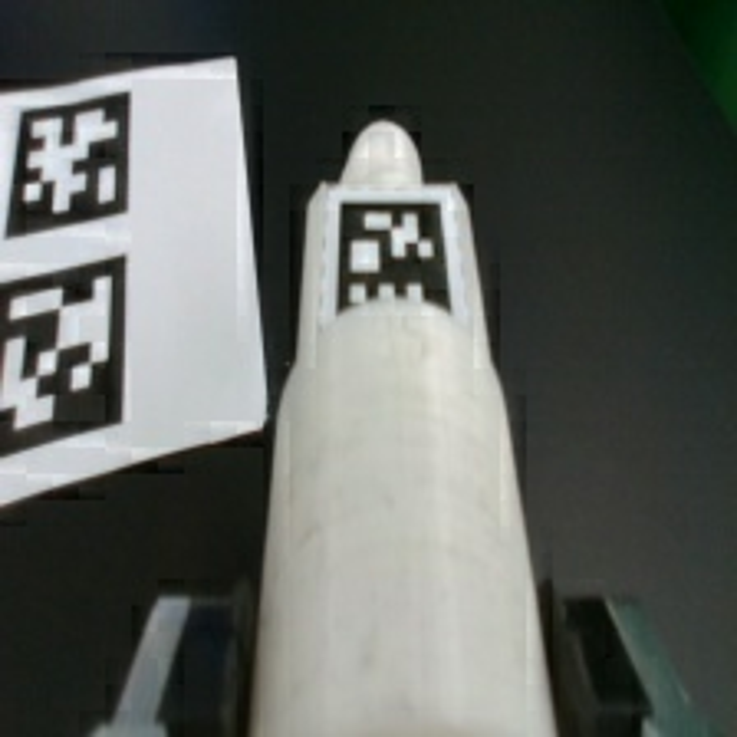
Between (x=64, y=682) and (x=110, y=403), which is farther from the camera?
(x=110, y=403)

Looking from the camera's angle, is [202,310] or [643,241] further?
[643,241]

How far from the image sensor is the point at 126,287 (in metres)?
0.20

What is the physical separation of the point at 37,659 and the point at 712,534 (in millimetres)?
216

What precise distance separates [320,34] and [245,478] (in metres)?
0.15

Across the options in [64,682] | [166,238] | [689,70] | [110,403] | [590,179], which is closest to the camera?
[64,682]

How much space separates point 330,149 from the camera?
239mm

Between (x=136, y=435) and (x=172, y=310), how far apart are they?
3.3cm

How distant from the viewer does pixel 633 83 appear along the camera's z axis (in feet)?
0.88

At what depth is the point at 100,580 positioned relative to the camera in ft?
0.53

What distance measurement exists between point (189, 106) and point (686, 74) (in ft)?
0.82

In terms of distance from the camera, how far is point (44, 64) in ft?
0.82

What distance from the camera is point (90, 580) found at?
6.37 inches

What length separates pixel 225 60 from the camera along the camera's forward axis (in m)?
0.26

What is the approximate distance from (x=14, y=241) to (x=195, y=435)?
0.313 feet

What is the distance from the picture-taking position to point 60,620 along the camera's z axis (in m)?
0.16

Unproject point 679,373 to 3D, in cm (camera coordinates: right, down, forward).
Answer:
(11.8, 0.2, 20.1)

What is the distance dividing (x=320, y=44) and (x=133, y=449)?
0.15 m

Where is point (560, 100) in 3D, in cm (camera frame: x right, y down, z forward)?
(9.3, -7.3, 25.9)

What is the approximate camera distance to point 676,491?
18.3cm

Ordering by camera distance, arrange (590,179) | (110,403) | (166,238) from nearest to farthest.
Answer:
(110,403)
(166,238)
(590,179)

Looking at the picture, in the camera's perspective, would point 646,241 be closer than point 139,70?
Yes

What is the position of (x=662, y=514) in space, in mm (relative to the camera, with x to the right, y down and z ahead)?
(99, 29, 179)
